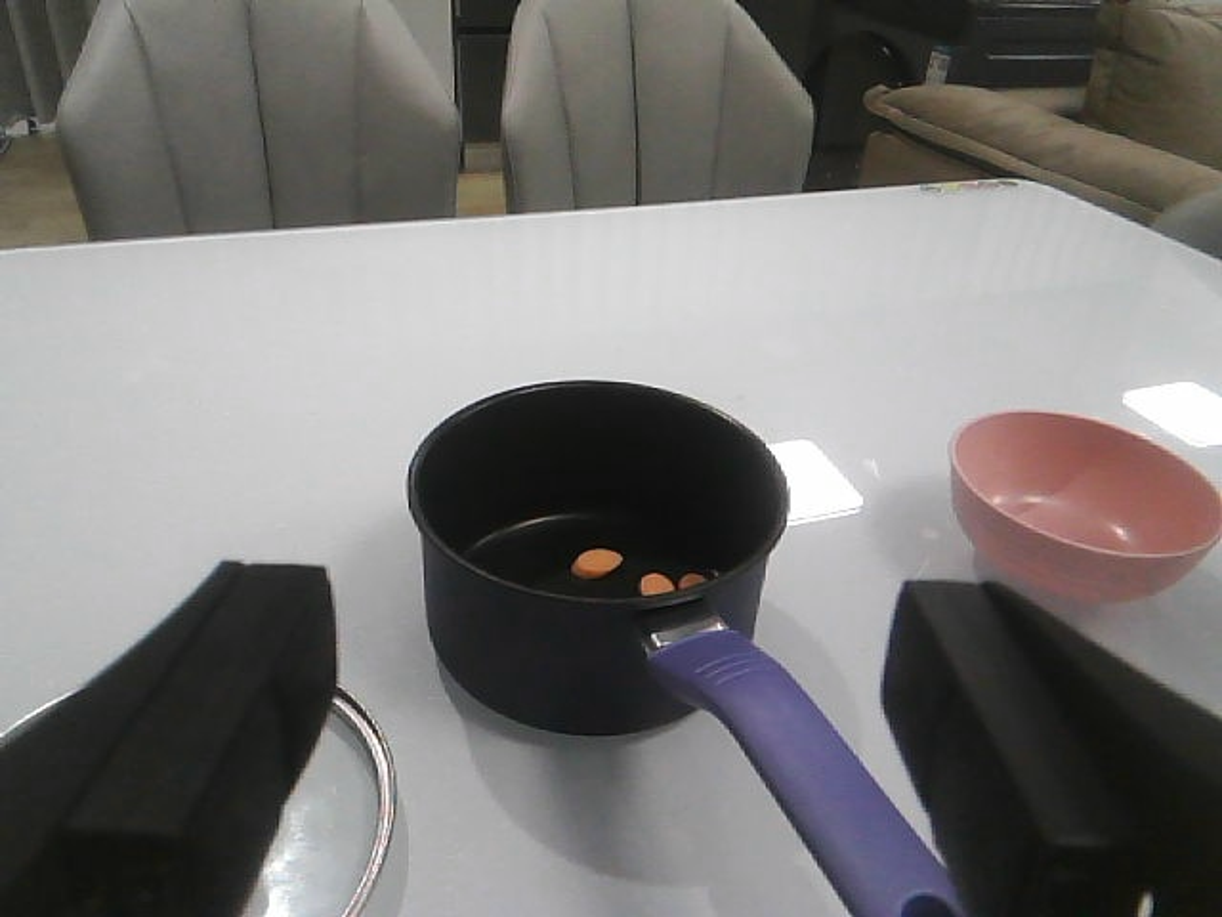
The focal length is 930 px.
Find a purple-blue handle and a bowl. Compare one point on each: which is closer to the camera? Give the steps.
Purple-blue handle: pixel (881, 868), depth ≈ 25.5 cm
Bowl: pixel (1079, 507), depth ≈ 54.2 cm
Compare the depths: 25.5 < 54.2
Closer to the camera: purple-blue handle
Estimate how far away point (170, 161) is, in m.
1.201
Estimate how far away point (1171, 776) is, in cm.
7.0
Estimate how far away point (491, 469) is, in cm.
48.8
